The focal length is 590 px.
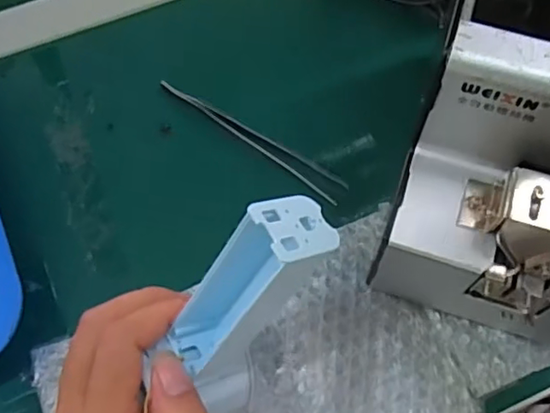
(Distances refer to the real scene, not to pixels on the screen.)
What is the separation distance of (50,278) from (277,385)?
0.482 ft

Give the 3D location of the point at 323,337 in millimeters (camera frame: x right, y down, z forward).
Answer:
(27, 72, 327)

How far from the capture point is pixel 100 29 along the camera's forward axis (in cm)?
44.0

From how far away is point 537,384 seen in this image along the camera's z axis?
1.078 feet

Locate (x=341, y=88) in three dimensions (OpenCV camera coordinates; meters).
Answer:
(0.047, -0.084, 0.424)

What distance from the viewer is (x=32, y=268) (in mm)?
350

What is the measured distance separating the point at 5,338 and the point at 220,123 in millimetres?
188

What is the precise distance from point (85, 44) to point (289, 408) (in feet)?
0.966

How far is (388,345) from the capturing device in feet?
1.094

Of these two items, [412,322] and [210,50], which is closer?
[412,322]

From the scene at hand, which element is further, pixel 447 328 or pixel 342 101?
pixel 342 101

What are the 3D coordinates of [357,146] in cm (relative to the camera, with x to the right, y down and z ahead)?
(5.5, -4.0, 39.7)

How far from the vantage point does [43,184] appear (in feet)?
1.216

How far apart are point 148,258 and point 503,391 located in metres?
0.221

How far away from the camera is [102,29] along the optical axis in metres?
0.441

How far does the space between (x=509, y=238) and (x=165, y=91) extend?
0.829 ft

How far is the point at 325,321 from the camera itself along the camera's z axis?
33.3 cm

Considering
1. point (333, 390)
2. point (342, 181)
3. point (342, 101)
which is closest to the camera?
point (333, 390)

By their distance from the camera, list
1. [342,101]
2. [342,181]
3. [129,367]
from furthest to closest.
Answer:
[342,101]
[342,181]
[129,367]

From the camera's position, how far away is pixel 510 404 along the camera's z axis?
0.325 meters

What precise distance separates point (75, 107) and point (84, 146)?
3.3cm

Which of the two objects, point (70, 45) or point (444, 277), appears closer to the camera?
point (444, 277)

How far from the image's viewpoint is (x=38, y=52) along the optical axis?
433 mm
